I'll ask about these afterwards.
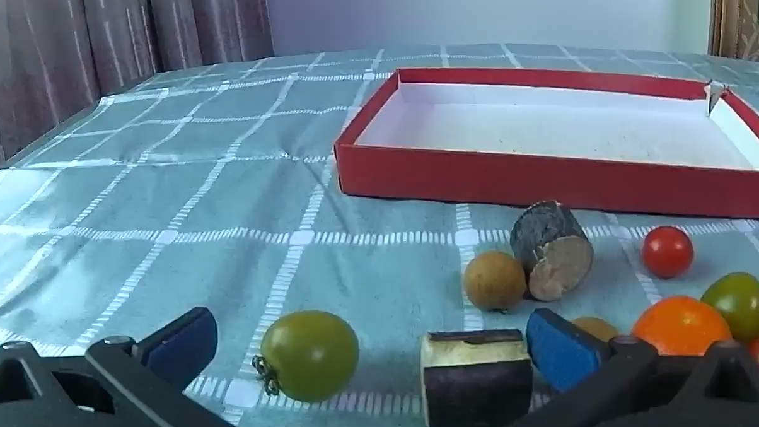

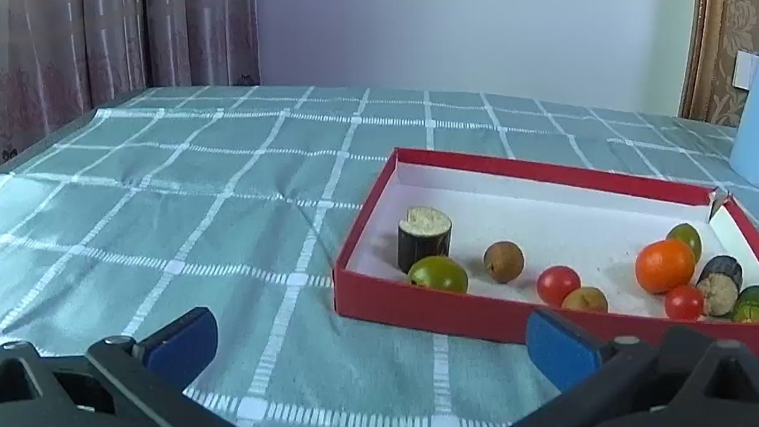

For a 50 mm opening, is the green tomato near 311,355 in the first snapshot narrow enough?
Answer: yes
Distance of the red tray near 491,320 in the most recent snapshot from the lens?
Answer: 237 mm
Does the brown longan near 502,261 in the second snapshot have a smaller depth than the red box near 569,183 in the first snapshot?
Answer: no
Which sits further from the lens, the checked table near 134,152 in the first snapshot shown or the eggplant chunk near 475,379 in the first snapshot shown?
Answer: the checked table
